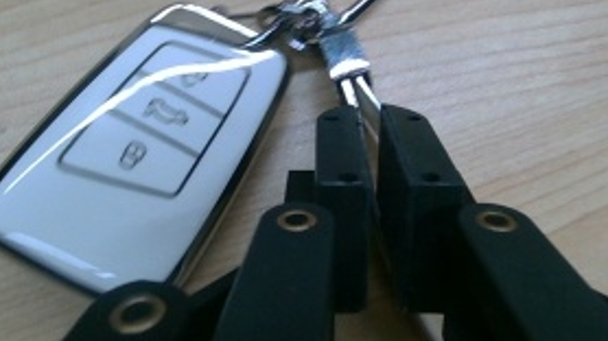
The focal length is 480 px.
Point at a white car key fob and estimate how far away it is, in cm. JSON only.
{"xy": [103, 200], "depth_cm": 9.4}
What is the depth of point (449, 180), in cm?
7.7
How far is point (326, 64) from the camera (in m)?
0.106
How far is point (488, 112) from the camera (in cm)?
12.8
